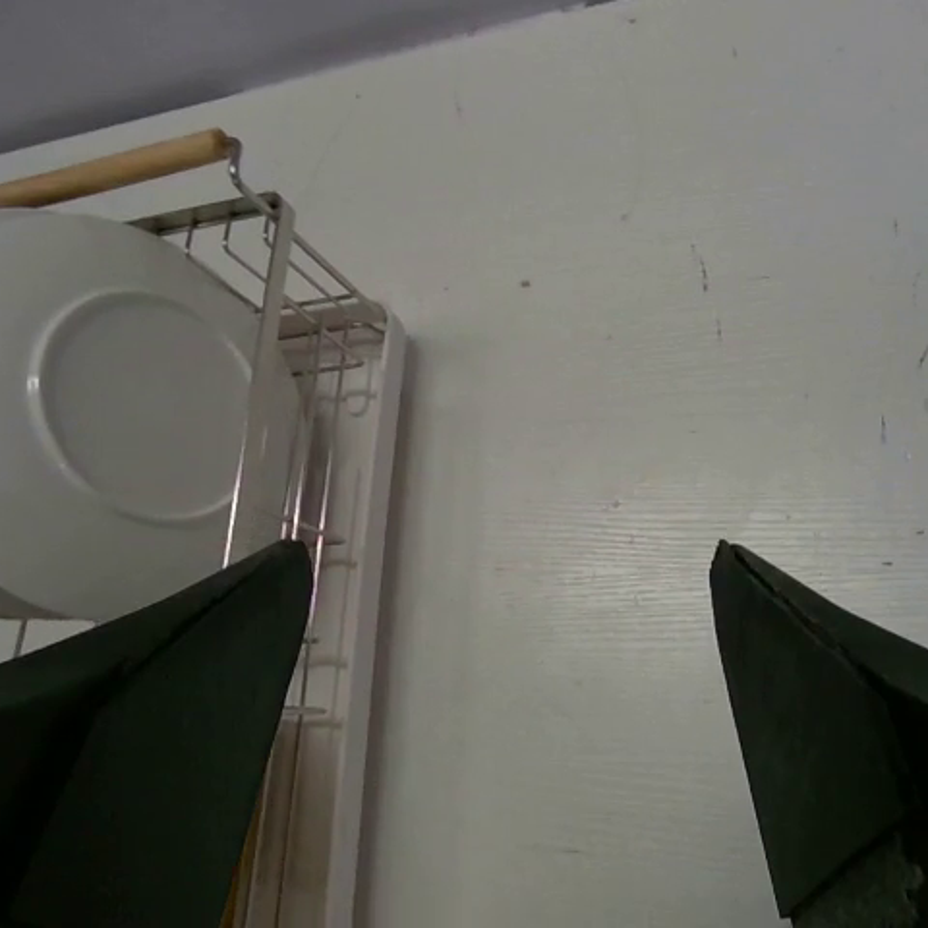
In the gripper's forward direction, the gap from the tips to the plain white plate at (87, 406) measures 0.145 m.
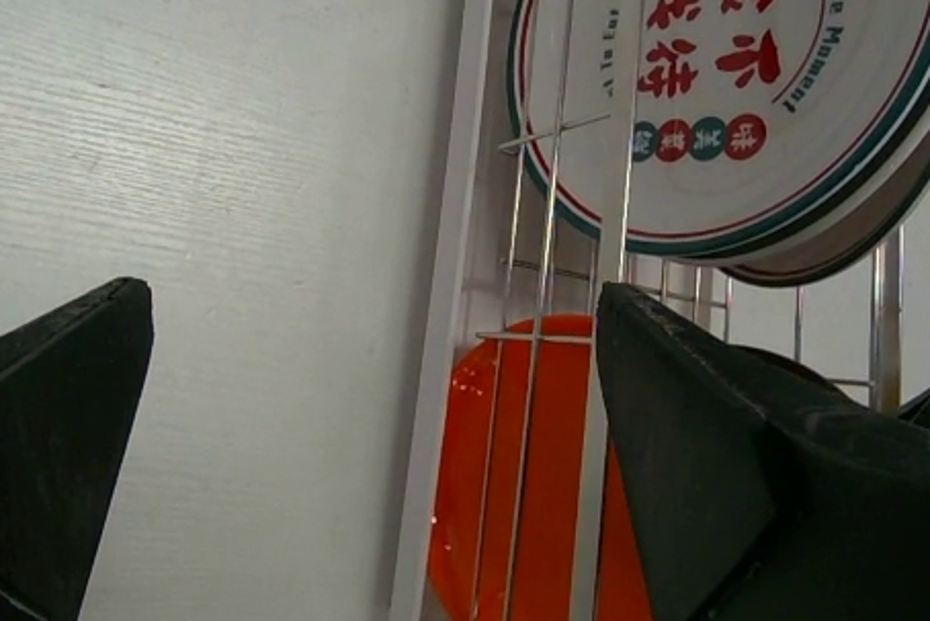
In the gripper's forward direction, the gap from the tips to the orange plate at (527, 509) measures 0.031 m.
